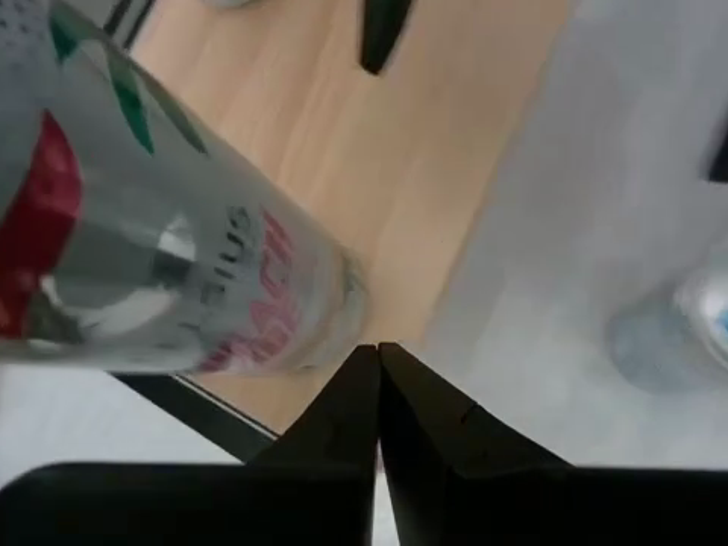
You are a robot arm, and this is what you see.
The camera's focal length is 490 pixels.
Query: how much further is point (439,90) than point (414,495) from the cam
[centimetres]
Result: 11.9 cm.
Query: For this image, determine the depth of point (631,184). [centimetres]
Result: 31.1 cm.
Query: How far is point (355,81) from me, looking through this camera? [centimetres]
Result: 20.4 cm.
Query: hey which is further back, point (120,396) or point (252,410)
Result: Point (120,396).
